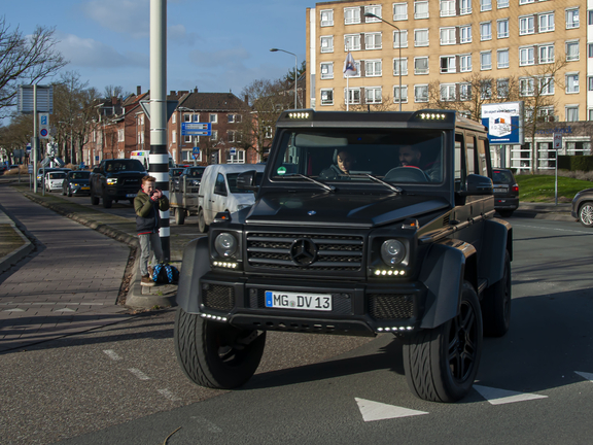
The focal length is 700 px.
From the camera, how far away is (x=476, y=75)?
62.6 meters

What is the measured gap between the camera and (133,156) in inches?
2652

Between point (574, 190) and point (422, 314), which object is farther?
point (574, 190)

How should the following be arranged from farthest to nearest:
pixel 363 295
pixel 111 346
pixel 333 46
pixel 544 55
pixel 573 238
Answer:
pixel 333 46, pixel 544 55, pixel 573 238, pixel 111 346, pixel 363 295

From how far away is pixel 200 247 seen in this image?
486cm

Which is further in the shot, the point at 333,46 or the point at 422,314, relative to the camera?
the point at 333,46

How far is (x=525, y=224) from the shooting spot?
2160 centimetres

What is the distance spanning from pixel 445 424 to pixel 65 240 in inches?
550

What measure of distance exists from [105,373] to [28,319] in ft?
8.42

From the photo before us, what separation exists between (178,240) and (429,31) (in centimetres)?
6487

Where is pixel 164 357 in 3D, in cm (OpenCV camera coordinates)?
(-115, 118, 610)

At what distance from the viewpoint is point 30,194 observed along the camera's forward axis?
44.2 metres

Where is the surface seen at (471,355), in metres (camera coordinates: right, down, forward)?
(1.25, 0.95, 4.97)

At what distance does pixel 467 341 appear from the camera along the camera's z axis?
16.2 feet

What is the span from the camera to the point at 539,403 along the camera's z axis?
15.7 ft

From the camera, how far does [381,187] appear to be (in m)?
5.34

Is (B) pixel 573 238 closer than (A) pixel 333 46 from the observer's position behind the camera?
Yes

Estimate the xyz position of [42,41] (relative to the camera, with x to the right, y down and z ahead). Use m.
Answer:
(-8.49, -6.05, 23.47)

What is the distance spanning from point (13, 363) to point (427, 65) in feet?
240

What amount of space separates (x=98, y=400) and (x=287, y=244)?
70.9 inches

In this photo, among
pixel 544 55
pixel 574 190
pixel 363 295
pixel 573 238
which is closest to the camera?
pixel 363 295

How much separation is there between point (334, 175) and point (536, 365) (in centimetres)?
231

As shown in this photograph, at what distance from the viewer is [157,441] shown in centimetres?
412
